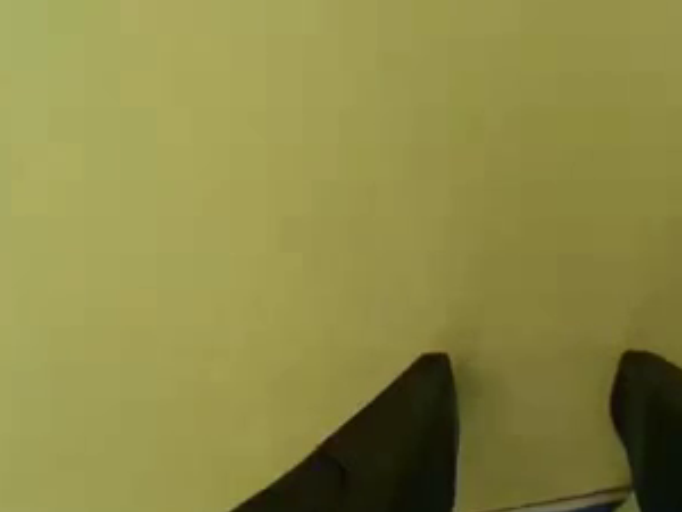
Operator: Estimate the camera's range to the spot at (x=655, y=133). Answer in mm. Roughly is fine. Return JSON.
Robot: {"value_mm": 90}
Operator: How far away from the viewer does the spot at (x=348, y=208) sit? Answer in mm. Roughly is fine. Return JSON.
Robot: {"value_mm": 103}
Operator: Tell me if the spot at (x=680, y=226) is nearer to the camera than 200mm. Return JSON.
Robot: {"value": true}
Operator: I'm wondering how far the spot at (x=655, y=133) is from the spot at (x=348, y=208). Answer in mm. Roughly is fine. Return JSON.
Robot: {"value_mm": 42}
